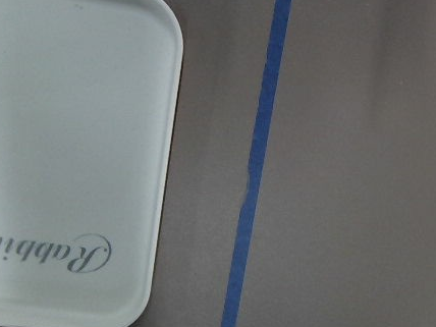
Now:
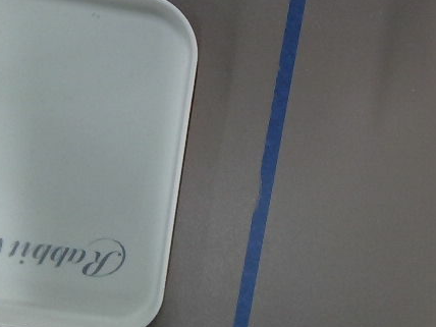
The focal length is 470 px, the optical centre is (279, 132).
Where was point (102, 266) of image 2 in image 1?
[87, 262]
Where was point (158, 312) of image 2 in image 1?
[145, 308]
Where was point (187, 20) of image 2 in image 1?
[173, 12]
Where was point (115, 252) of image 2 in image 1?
[101, 247]
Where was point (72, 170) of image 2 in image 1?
[56, 165]
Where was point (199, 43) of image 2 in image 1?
[184, 35]
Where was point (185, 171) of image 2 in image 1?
[172, 165]
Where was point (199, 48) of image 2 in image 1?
[184, 40]
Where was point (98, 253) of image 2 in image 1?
[83, 248]
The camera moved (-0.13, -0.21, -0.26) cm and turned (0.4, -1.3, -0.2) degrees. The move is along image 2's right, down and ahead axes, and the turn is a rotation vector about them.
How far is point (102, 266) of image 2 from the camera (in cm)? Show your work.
Same point in image 1: (87, 262)
Lens distortion: small
With the camera's turn undone = (87, 262) rotated by (-0.4, 1.3, 0.2) degrees = (99, 264)
Disparity in x = 99 - 102 = -3 px, too small to triangulate
Depth by eye ≈ 31.3 cm
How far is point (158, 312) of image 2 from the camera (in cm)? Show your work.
Same point in image 1: (145, 308)
Lens distortion: small
With the camera's turn undone = (145, 308) rotated by (-0.4, 1.3, 0.2) degrees = (156, 310)
Disparity in x = 156 - 158 = -2 px, too small to triangulate
Depth by eye ≈ 32.2 cm
